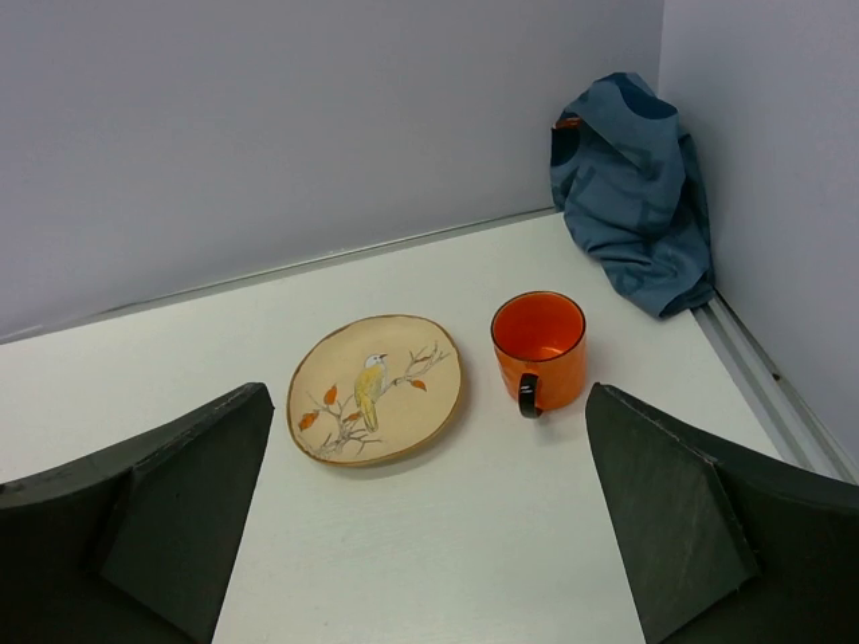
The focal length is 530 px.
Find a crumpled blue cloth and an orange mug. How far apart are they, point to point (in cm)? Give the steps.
Crumpled blue cloth: pixel (628, 195), depth ≈ 59.7 cm
Orange mug: pixel (540, 346), depth ≈ 54.5 cm
Difference in the image plane ≈ 20.3 cm
Depth difference = 59.7 − 54.5 = 5.2 cm
Straight-line distance = √(difference in the image plane² + depth difference²) = √(20.3² + 5.2²) = 21.0 cm
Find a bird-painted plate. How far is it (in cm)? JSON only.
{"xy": [375, 389], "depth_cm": 57.6}
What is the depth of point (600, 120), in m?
0.542
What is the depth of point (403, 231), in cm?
78.0
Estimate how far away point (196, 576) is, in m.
0.103
